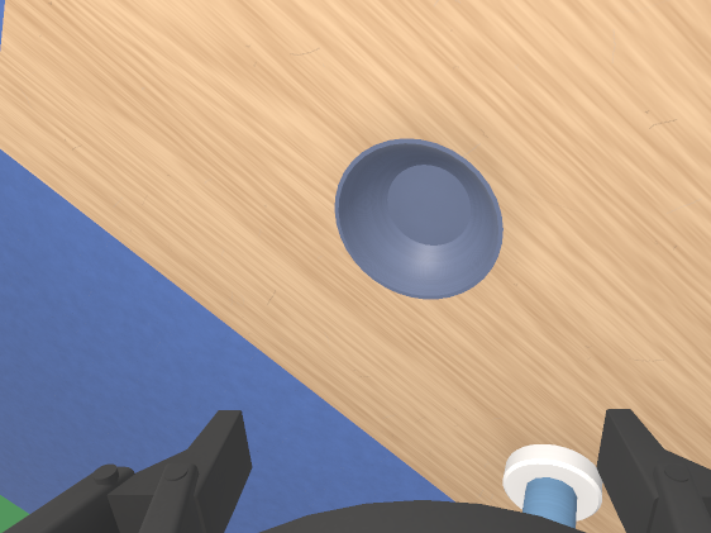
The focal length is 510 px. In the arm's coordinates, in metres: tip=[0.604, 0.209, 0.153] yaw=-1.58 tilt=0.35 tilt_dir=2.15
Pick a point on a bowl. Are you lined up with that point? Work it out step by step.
Bowl: at (419, 218)
Where the gripper would land: (532, 143)
Offset right in the image ≈ -0.074 m
Offset up in the image ≈ -0.060 m
Image right, in the arm's axes = (cos(yaw), sin(yaw)) = (cos(-1.58), sin(-1.58)) = (-0.009, -1.000)
Image up, in the arm's axes = (-sin(yaw), cos(yaw)) = (1.000, -0.009)
Move = offset right × image right + offset up × image up = -0.074 × (-0.009, -1.000) + (-0.060) × (1.000, -0.009) = (-0.059, 0.075) m
Goal = tip + move = (0.604, 0.209) + (-0.059, 0.075) = (0.545, 0.284) m
Distance to move = √((-0.059)² + 0.075²) = 0.095 m
Lined up (within 0.02 m)? 0.095 ≥ 0.02, so no
